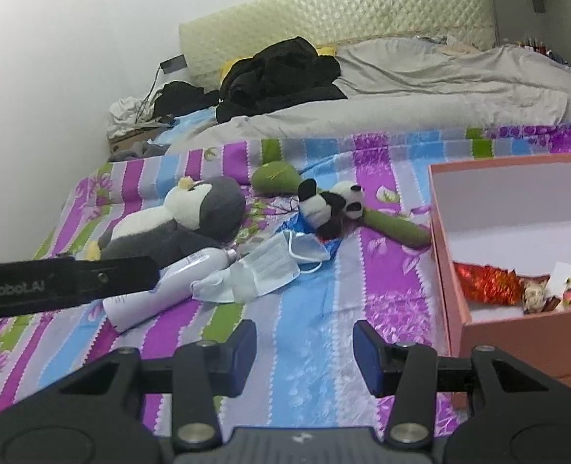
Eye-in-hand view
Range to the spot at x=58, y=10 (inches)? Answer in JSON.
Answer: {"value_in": 54.2}
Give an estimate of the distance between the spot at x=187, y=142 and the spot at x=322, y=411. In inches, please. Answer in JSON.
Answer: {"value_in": 34.2}
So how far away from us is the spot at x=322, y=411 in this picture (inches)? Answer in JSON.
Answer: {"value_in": 12.8}
